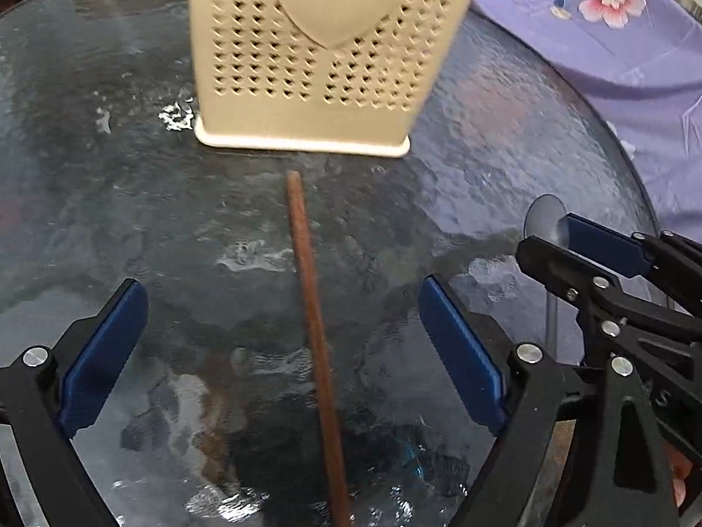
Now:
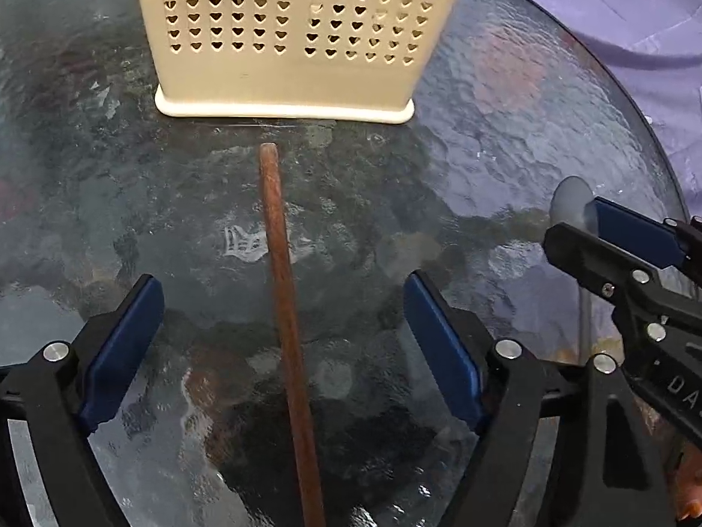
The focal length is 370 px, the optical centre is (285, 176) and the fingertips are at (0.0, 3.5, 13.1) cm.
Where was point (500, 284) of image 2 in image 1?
[477, 288]
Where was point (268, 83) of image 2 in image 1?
[292, 122]
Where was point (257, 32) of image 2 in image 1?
[287, 81]
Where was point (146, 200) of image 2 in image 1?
[190, 215]
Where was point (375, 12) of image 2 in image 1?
[381, 68]
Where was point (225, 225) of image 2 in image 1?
[254, 236]
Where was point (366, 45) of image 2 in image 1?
[373, 94]
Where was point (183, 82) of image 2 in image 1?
[223, 118]
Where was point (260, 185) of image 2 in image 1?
[287, 204]
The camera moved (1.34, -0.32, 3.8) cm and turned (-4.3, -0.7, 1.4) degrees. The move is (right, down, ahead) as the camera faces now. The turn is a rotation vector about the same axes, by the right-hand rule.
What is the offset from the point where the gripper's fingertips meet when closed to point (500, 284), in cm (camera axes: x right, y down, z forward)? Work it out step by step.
In image 1: (477, 288)
Lens distortion: significant, but it mostly cancels in the depth
Without the rotation = (477, 288) rotated by (4.3, 0.7, -1.4) degrees = (481, 254)
Disparity in y = 254 - 284 = -30 px
Pixels from centre = 254 - 176 = 78 px
Depth = (focal length × move down - pixels from centre × move ahead) / disparity = (370 × (-0.32) - 78 × 3.8) / (-30) = (-118.4 - 296.4) / (-30) = -414.8 / (-30) = 13.8 cm
Right of the camera ≈ 9.5 cm
Down from the camera ≈ 4.8 cm
From the fingertips = (right, down, depth) - fingertips = (9.5, 4.8, 13.8) - (0.0, 3.5, 13.1) = (9.5, 1.3, 0.7) cm
Between the fingers? no
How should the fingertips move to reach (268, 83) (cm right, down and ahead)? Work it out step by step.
In image 1: (292, 122)
Lens distortion: small
Without the rotation = (292, 122) rotated by (4.3, 0.7, -1.4) degrees = (295, 93)
Disparity in x = 295 - 268 = 27 px
Pixels from centre = 295 - 285 = 10 px
Depth = (focal length × move right - pixels from centre × move ahead) / disparity = (370 × 1.34 - 10 × 3.8) / 27 = (495.8 - 38) / 27 = 457.8 / 27 = 17.0 cm
Right of the camera = (x - centre x) × depth / focal length = (268 - 285) × 17.0 / 370 = -0.8 cm
Down from the camera = (y - centre y) × depth / focal length = (83 - 176) × 17.0 / 370 = -4.3 cm
From the fingertips = (right, down, depth) - fingertips = (-0.8, -4.3, 17.0) - (0.0, 3.5, 13.1) = (-0.8, -7.8, 3.9) cm
Between the fingers? no
